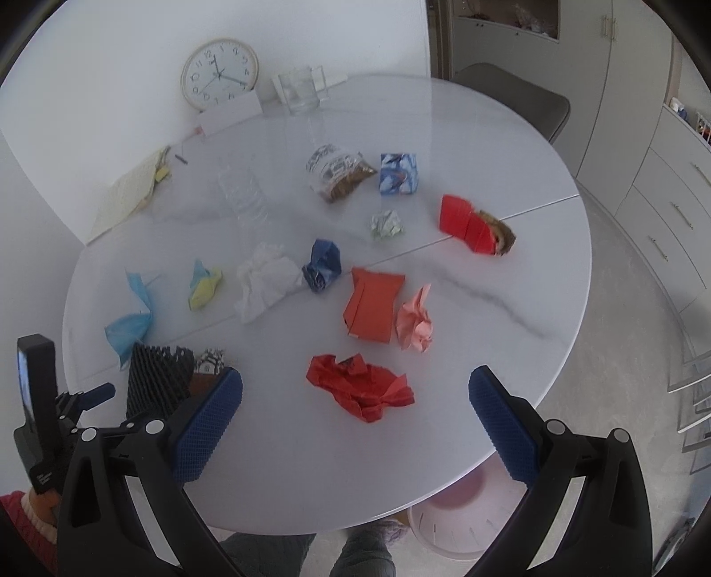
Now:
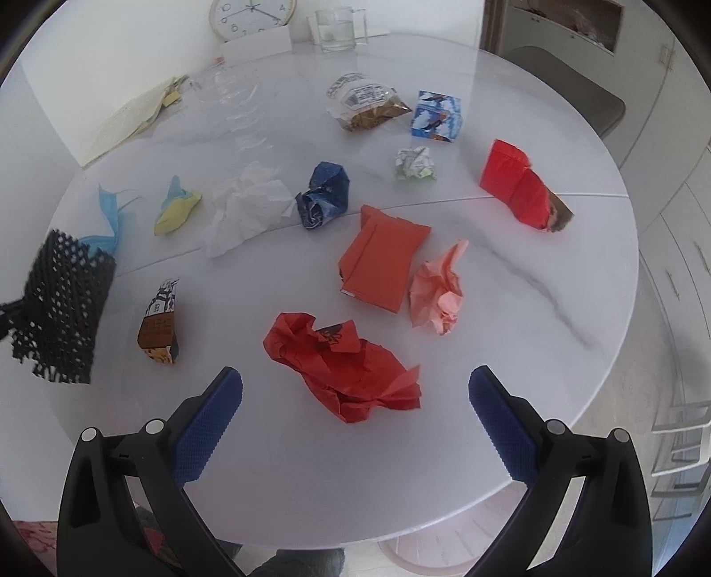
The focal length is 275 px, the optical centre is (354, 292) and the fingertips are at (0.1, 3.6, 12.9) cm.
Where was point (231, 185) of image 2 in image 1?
[249, 265]
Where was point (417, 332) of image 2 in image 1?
[404, 353]
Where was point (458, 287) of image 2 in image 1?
[427, 317]
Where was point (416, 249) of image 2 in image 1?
[396, 294]
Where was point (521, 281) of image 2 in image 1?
[479, 301]
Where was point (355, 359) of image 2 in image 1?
[365, 377]
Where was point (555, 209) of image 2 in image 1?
[501, 236]
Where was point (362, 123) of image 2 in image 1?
[339, 192]
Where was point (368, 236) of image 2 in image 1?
[360, 292]
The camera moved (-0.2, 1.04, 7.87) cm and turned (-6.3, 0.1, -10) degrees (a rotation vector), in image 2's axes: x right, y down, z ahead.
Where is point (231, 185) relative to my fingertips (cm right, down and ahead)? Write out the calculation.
In image 1: (249, 265)
Lens distortion: too large to triangulate
Depth ≈ 21.1 cm
Right of the camera ≈ -10.8 cm
Down from the camera ≈ -9.4 cm
Offset = (right, down, depth) - fingertips = (-10.8, -9.4, 21.1) - (0.1, 3.6, 12.9) = (-10.9, -13.0, 8.2) cm
Would the fingertips close on that exact spot? no
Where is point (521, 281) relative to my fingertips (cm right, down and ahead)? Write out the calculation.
In image 1: (479, 301)
Lens distortion: too large to triangulate
Depth ≈ 18.5 cm
Right of the camera ≈ 12.9 cm
Down from the camera ≈ -0.8 cm
Offset = (right, down, depth) - fingertips = (12.9, -0.8, 18.5) - (0.1, 3.6, 12.9) = (12.8, -4.4, 5.6) cm
Would the fingertips close on that exact spot? no
